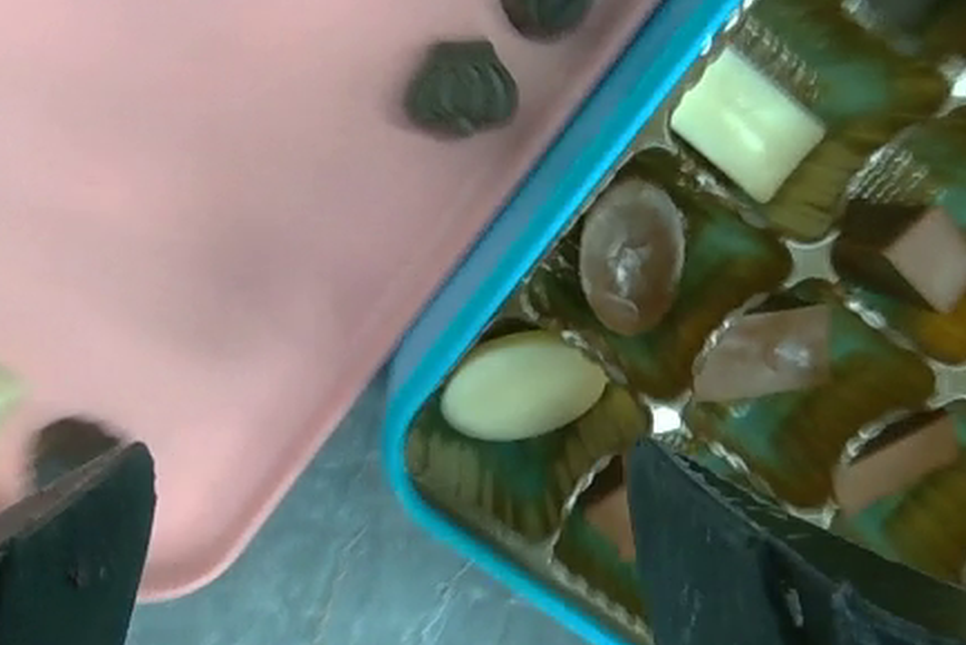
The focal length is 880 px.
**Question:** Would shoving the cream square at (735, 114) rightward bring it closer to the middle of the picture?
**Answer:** no

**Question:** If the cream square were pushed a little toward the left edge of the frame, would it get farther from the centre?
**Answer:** no

